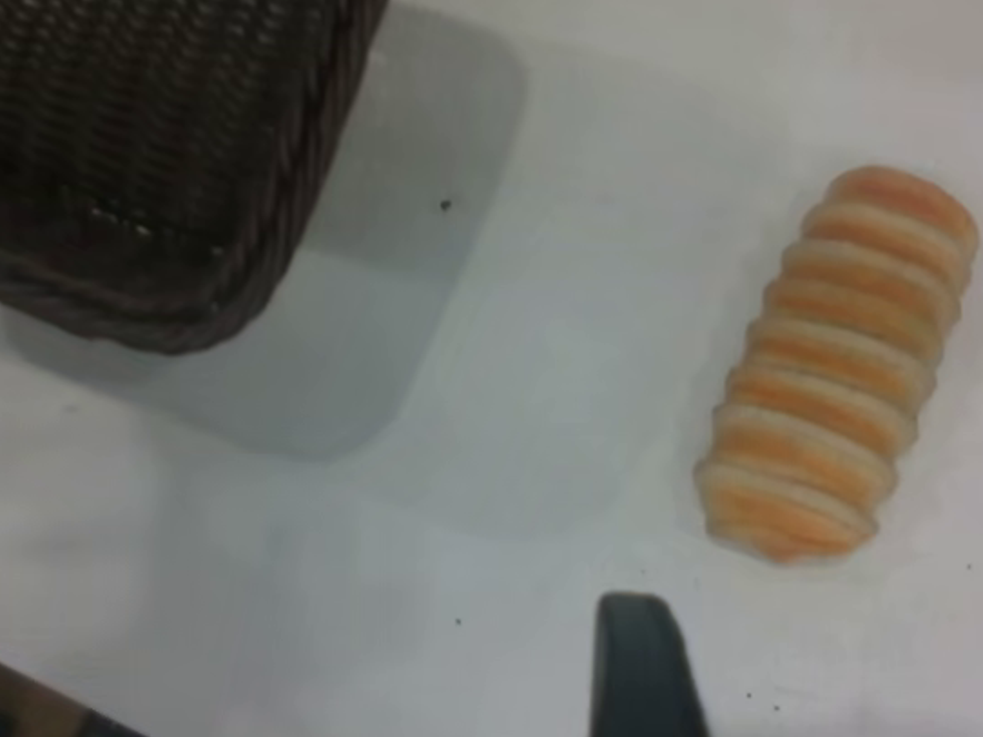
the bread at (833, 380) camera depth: 37.6 centimeters.
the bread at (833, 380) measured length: 14.5 centimeters.
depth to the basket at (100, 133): 46.7 centimeters.
